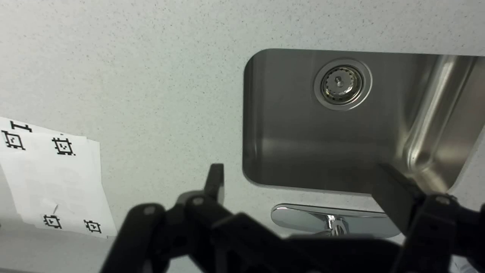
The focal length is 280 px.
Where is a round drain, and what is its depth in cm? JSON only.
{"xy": [342, 83], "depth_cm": 58.9}
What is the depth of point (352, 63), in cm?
55.9
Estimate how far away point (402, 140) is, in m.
0.621
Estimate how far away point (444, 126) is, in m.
0.551
